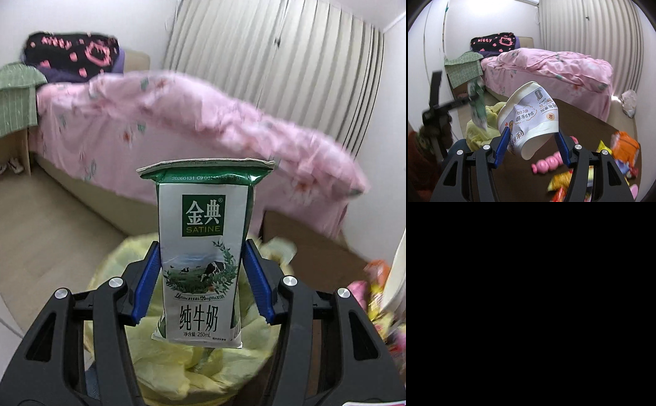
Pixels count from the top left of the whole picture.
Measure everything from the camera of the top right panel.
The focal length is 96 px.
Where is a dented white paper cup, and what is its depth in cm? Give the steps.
Pixel: (530, 119)
Opposite edges: (510, 137), (551, 97)
Size in pixels = sqrt((551 - 510)^2 + (137 - 97)^2) = 57 px
Real size: about 6.8 cm
Distance from the camera = focal length * real size / size in pixels = 96 * 6.8 / 57 = 11.5 cm
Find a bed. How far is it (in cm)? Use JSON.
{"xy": [547, 73], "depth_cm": 55.7}
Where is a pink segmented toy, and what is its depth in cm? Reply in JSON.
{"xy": [547, 163], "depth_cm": 18.9}
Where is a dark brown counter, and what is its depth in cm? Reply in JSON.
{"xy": [586, 124], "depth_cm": 32.0}
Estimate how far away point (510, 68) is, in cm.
83.5
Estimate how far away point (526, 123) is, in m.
0.105
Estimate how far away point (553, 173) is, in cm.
18.1
